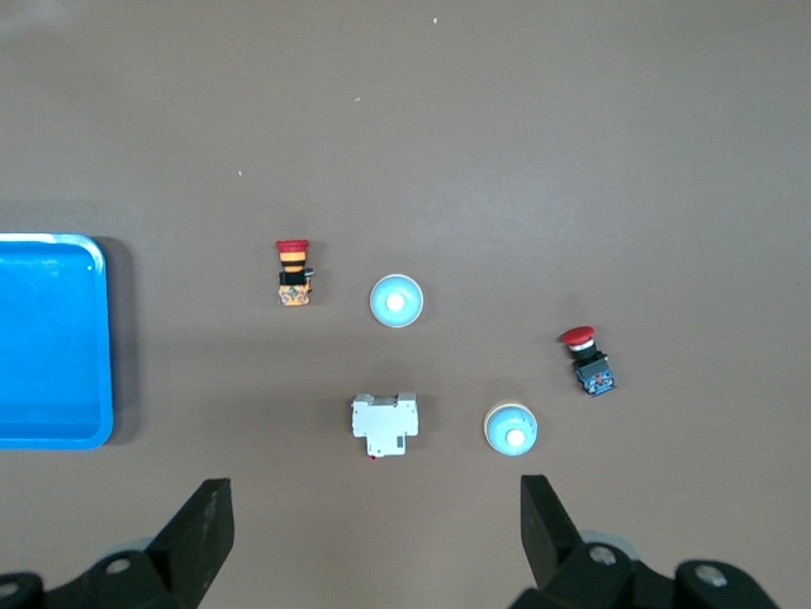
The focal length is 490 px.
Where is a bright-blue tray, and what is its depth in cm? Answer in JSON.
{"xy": [55, 322], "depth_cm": 60.9}
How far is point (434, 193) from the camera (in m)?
0.586
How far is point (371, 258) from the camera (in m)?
0.596
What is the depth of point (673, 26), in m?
0.559
